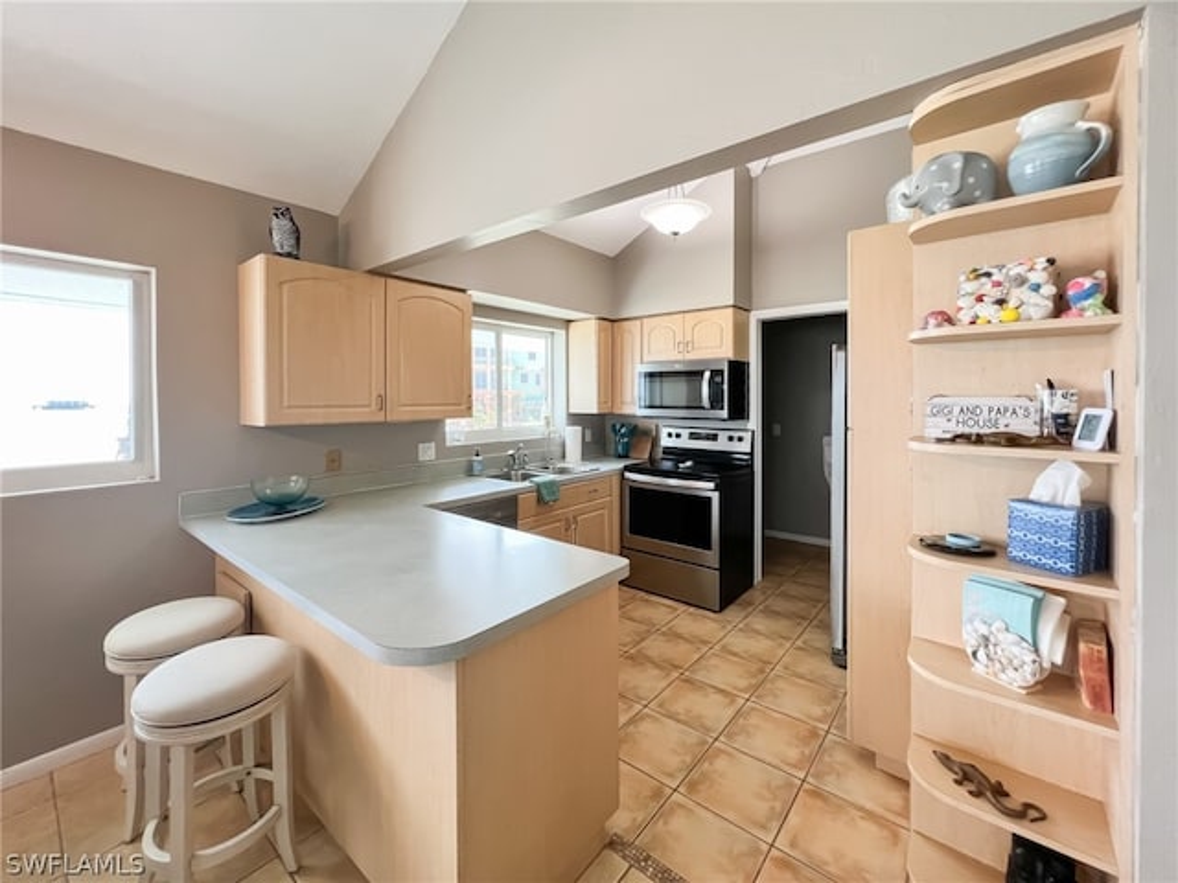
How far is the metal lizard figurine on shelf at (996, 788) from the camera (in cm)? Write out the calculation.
Endpoints: (932, 750), (1042, 821)
Actual span ≈ 33.2 cm
Span in the image = √((1042 - 932)² + (821 - 750)²) = 131 px
Focal length ≈ 480 px
Distance from the camera = focal length × actual span / span in the image = 480 × 33.2 / 131 = 121.6 cm
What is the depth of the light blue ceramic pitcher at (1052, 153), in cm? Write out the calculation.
Endpoints: (1013, 147), (1110, 147)
Actual span ≈ 21.1 cm
Span in the image = 1110 - 1013 = 97 px
Distance from the camera = focal length × actual span / span in the image = 480 × 21.1 / 97 = 104.4 cm
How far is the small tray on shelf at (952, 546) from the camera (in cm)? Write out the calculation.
Endpoints: (917, 540), (997, 550)
Actual span ≈ 21.2 cm
Span in the image = √((997 - 917)² + (550 - 540)²) = 81 px
Distance from the camera = focal length × actual span / span in the image = 480 × 21.2 / 81 = 125.6 cm
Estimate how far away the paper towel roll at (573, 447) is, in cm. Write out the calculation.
Endpoints: (573, 425), (573, 464)
Actual span ≈ 32.7 cm
Span in the image = 464 - 425 = 39 px
Distance from the camera = focal length × actual span / span in the image = 480 × 32.7 / 39 = 402.5 cm
